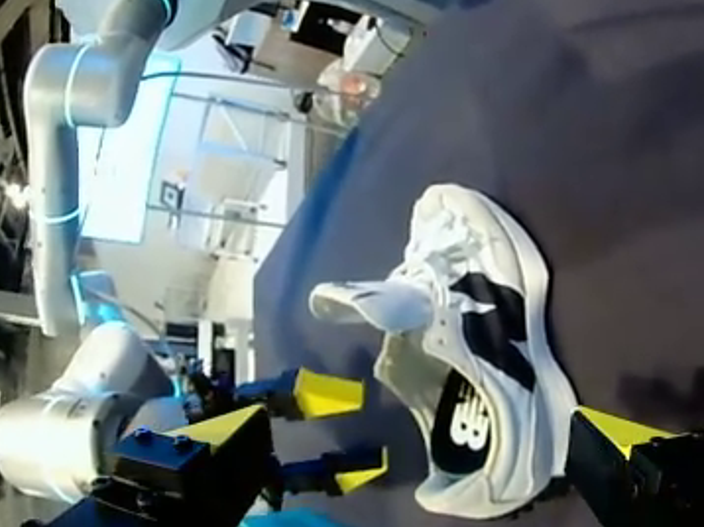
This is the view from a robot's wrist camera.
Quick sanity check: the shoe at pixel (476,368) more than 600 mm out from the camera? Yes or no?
No

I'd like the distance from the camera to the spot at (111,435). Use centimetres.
25.6

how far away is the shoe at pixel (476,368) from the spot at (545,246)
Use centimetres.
12.5

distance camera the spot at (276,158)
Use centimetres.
351.3

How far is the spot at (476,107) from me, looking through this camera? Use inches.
16.0

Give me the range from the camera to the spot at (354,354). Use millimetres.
586

